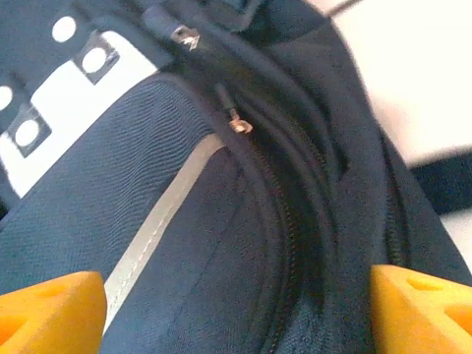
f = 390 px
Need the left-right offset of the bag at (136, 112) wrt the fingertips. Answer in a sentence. The arm's lateral step to align the jaws with the bag at (136, 112) is 4.0 cm to the left.
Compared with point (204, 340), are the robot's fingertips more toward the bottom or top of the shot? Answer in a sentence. The robot's fingertips are nearer the top of the shot than point (204, 340).
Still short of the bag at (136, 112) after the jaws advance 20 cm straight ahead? No.
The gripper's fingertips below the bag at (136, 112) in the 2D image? Yes.
